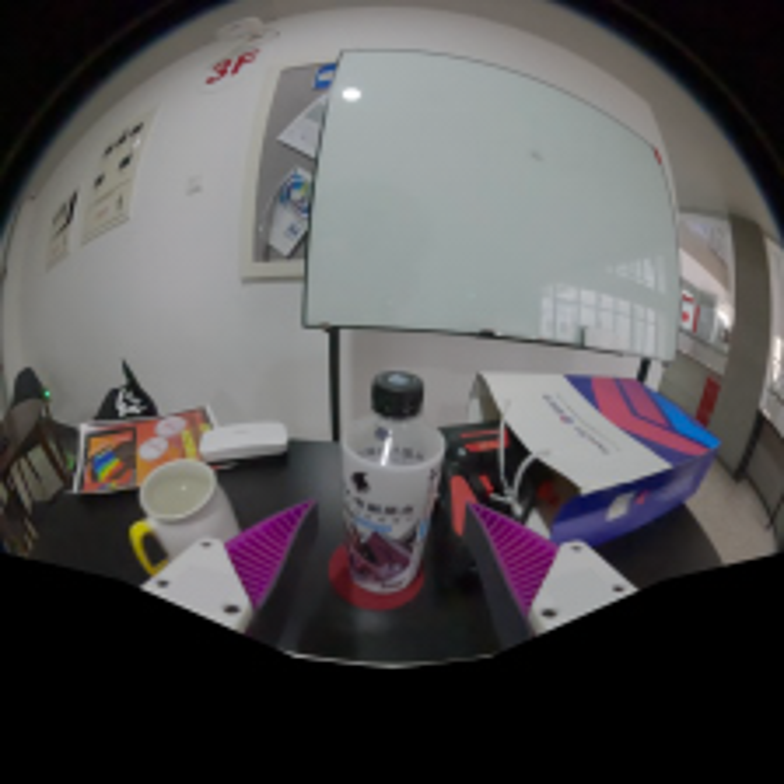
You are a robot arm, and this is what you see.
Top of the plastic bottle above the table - 19.4cm
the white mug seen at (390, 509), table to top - 15.6cm
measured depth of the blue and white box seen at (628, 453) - 27.9cm
